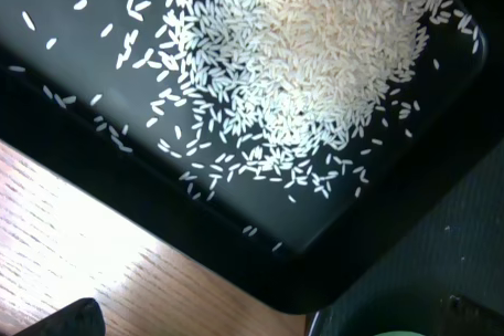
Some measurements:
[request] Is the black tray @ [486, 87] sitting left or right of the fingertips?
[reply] The answer is right.
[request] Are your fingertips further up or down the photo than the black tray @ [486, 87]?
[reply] The fingertips are further down in the photo.
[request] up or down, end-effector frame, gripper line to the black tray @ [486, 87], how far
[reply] Jog 3.7 centimetres up.
